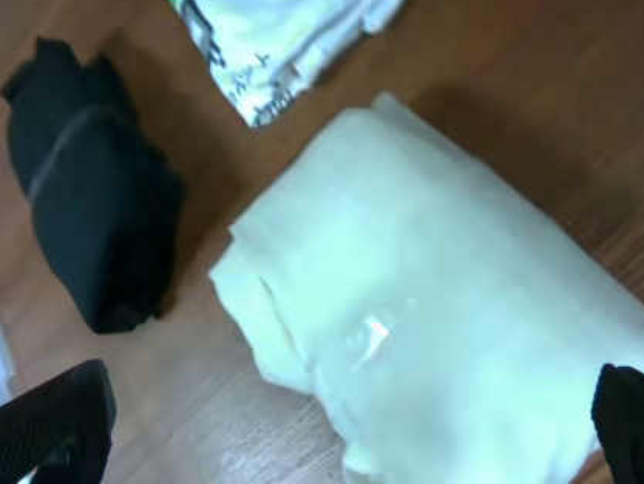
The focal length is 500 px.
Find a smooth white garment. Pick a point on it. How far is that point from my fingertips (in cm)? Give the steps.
Where the fingertips would meet: pixel (365, 388), depth ~ 9.5 cm
Smooth white garment: pixel (423, 306), depth ~ 20.6 cm
Ahead = object depth - fingertip depth = 20.6 - 9.5 = 11.1 cm
Right of the fingertips ~ 2.4 cm
Down from the fingertips ~ 0.7 cm
Total distance = sqrt(ahead**2 + right**2 + down**2) = sqrt(11.1**2 + 2.4**2 + 0.7**2) = 11.4 cm
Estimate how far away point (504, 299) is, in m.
0.195
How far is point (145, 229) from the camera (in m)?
0.315
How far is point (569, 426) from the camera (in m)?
0.177
